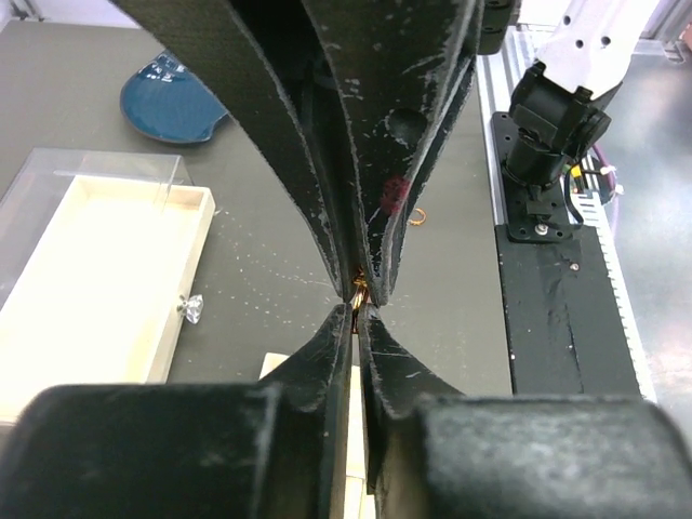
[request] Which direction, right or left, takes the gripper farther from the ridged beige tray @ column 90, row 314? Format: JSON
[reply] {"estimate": "right"}
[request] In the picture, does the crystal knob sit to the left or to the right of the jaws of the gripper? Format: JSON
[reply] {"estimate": "left"}
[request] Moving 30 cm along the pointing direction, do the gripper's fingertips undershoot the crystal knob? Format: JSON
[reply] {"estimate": false}
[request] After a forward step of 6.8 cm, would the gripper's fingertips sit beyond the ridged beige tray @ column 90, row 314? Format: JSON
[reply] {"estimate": false}
